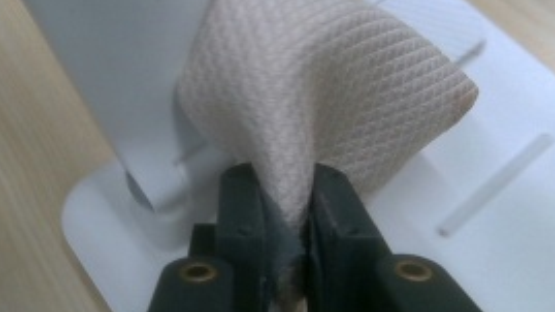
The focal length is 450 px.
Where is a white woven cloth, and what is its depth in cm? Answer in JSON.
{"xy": [316, 83], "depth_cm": 8.9}
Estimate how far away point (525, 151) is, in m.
0.150
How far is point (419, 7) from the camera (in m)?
0.168
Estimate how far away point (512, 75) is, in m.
0.161
